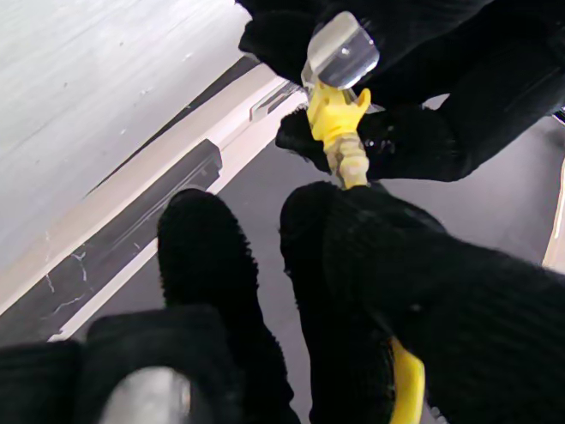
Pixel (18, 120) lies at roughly 29.8 centimeters from the camera.
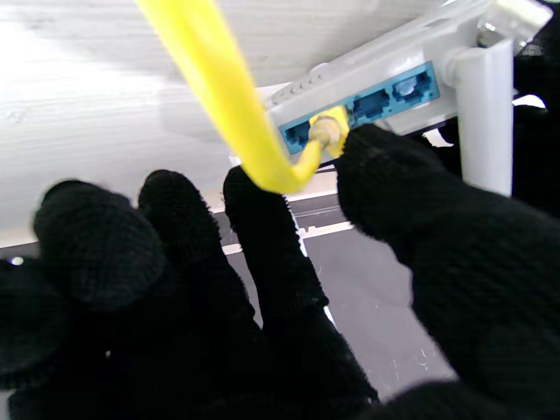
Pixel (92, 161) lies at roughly 24.4 centimeters from the camera.
